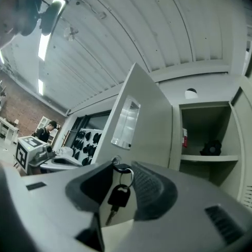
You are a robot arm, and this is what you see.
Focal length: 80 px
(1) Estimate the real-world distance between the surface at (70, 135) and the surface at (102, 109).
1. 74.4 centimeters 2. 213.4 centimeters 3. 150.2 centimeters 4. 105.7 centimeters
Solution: 2
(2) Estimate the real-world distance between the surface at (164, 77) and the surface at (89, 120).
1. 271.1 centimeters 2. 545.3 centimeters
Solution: 1
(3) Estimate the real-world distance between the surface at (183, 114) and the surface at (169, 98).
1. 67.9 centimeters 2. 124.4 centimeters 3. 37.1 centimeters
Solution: 1
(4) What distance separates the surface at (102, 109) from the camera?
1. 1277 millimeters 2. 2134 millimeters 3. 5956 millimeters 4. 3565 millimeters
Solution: 2
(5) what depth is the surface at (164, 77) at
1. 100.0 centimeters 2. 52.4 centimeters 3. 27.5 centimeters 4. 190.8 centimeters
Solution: 1
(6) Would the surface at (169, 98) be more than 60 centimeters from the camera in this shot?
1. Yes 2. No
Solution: 1
